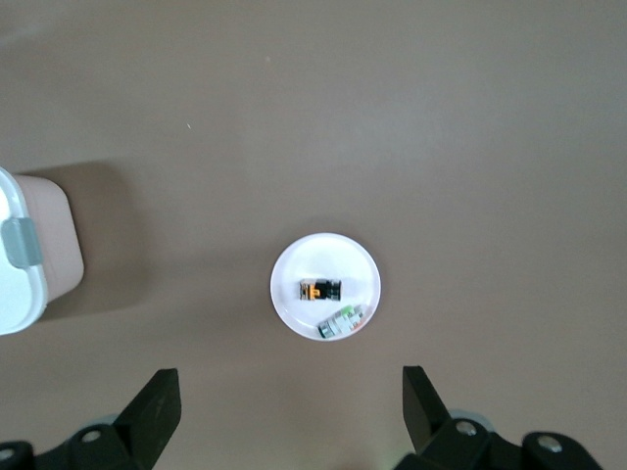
Prompt: I'm curious, is the small silvery-green component narrower than 9cm? True or false?
Response: True.

Prompt: How must the big white box seen at <22, 258> translate in the camera frame (left/right, up/down, forward/back) to arrive where the small silvery-green component seen at <344, 321> is?
Response: Right by 43.1cm / down by 11.3cm / forward by 13.9cm.

Prompt: Horizontally in the photo, is the path from the big white box seen at <22, 258> to the orange switch to the right or to the left?
Response: Right.

Prompt: Camera directions only: what left/right, up/down and forward/back move takes the small silvery-green component seen at <344, 321> to the small white plate seen at <323, 254>?
Response: Left by 3.4cm / up by 11.2cm / forward by 1.3cm.

Prompt: Would you say the small white plate seen at <323, 254> is wider than 40cm? True or false?
Response: False.

